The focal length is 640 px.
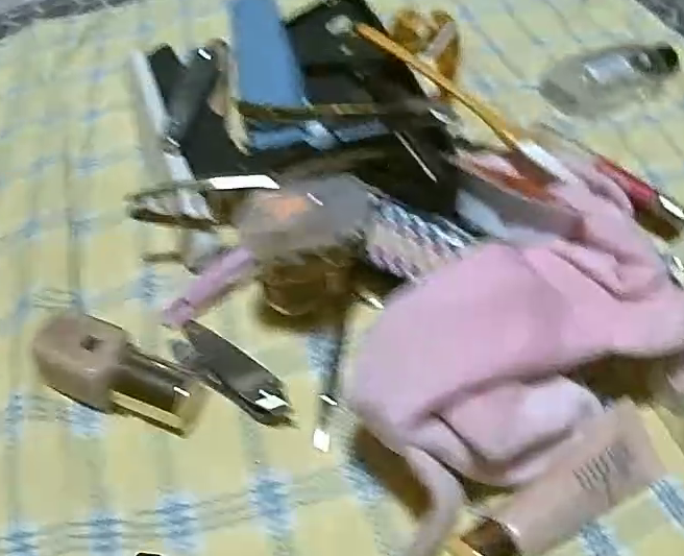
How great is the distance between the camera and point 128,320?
229mm

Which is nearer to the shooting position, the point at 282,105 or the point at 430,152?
the point at 430,152

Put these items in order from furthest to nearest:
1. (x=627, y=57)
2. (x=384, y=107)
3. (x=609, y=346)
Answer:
(x=627, y=57) → (x=384, y=107) → (x=609, y=346)

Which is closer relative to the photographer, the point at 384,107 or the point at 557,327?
the point at 557,327

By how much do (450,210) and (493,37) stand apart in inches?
8.03

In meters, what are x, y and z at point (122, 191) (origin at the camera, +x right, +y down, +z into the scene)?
(-0.099, -0.041, 0.277)

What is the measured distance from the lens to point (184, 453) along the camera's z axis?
0.632 feet

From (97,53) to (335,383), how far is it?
0.937 feet

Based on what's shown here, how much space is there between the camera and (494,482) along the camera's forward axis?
166mm

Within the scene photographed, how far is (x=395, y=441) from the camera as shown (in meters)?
0.154

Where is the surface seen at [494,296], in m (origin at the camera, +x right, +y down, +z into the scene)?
(0.041, 0.005, 0.171)

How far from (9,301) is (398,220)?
0.513 feet

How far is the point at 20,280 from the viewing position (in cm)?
24.3

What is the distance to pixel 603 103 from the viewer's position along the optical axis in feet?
1.017

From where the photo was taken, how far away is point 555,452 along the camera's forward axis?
0.172 m

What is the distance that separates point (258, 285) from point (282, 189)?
0.057 metres

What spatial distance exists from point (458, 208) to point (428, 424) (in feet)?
0.301

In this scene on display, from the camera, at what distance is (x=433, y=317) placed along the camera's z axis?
0.552 feet

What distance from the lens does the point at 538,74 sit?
0.339 metres

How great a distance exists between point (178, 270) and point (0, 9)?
390 mm

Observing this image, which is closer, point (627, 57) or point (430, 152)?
point (430, 152)

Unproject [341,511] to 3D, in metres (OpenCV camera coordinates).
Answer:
(-0.001, 0.067, 0.179)

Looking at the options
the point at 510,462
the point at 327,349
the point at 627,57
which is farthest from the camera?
the point at 627,57
